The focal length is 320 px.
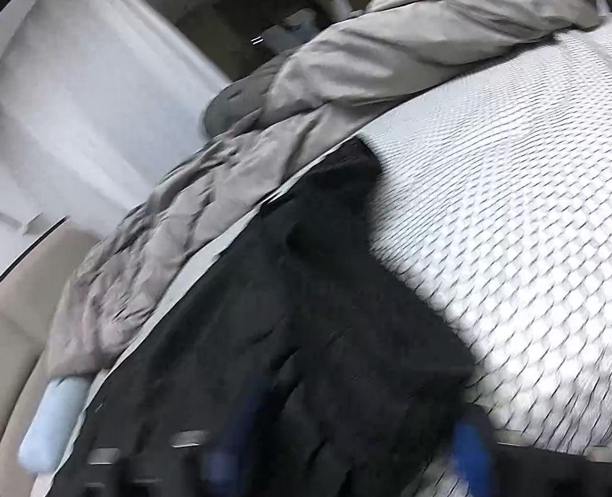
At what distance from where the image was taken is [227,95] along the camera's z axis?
0.847 meters

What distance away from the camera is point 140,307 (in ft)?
2.613

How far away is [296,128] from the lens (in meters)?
0.618

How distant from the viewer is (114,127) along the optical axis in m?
1.683

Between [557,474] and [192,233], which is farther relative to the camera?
[192,233]

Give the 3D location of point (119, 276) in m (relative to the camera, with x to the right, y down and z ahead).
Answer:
(-0.652, 0.072, 0.961)

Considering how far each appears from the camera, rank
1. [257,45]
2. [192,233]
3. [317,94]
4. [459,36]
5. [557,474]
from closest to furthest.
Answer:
[557,474], [459,36], [317,94], [192,233], [257,45]

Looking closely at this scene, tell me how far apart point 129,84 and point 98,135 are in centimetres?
39.6

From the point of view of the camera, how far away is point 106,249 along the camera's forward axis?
1.030 metres

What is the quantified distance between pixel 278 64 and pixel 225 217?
46.0 cm

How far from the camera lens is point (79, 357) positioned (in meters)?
0.889

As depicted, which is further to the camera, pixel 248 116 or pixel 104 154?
pixel 104 154

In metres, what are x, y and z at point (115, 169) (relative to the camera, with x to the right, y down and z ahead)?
(-1.292, -0.576, 1.816)

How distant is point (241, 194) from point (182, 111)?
1.382 m

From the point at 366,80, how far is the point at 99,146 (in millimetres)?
1978

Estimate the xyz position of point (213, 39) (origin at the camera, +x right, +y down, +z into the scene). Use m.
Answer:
(-1.197, -2.591, 3.142)

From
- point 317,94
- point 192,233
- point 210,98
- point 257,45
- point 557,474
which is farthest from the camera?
point 257,45

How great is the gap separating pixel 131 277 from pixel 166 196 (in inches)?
11.09

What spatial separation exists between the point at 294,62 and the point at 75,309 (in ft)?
3.790

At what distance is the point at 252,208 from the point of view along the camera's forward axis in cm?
68.0

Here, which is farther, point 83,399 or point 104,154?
point 104,154

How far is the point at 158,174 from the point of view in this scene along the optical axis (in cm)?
189.0

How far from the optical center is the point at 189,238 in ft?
2.661
